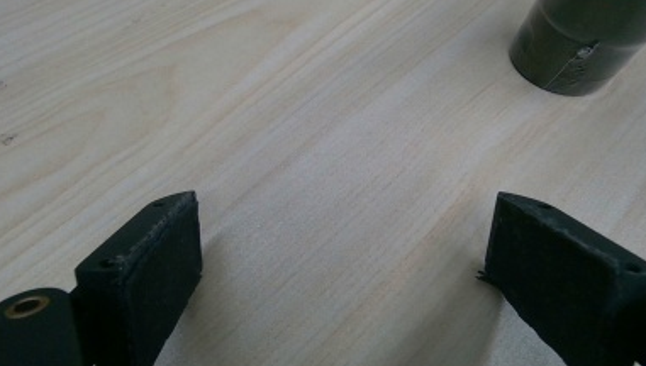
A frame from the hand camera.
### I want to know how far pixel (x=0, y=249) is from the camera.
0.102 meters

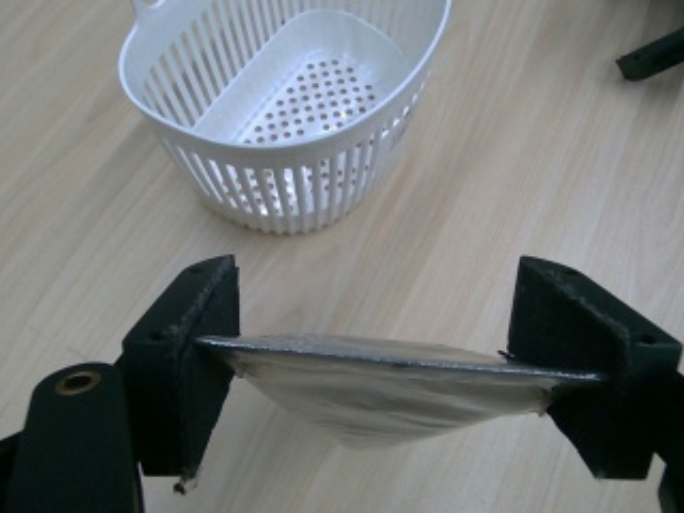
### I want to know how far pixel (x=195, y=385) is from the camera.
0.076 meters

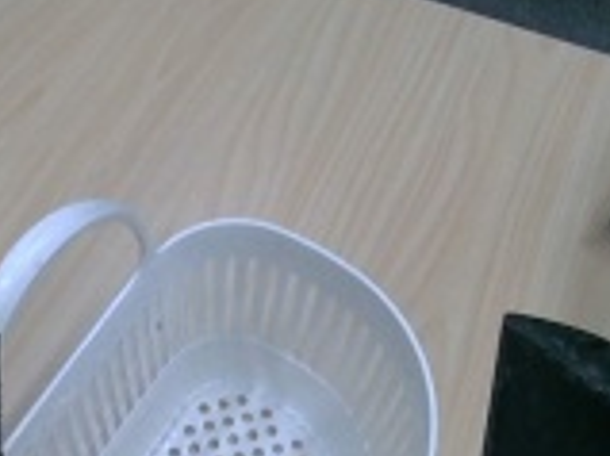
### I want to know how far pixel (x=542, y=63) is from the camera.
0.506 meters

